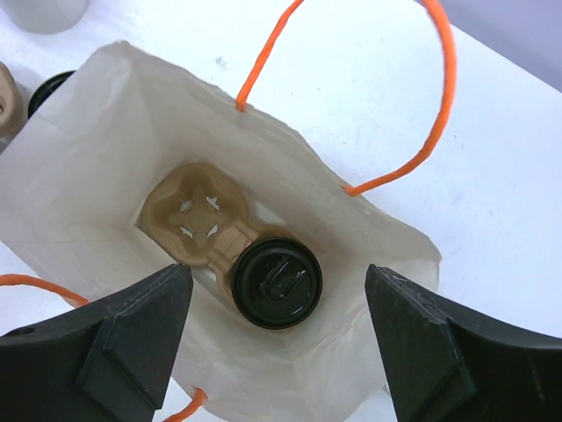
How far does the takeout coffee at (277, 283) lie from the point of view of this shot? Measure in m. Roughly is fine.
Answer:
0.32
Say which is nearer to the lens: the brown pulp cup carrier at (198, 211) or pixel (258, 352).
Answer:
pixel (258, 352)
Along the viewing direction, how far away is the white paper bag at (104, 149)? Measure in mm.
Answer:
226
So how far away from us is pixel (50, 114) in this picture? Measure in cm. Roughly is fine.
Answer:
18
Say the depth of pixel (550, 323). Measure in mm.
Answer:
469
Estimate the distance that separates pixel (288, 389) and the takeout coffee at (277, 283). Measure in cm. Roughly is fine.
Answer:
12
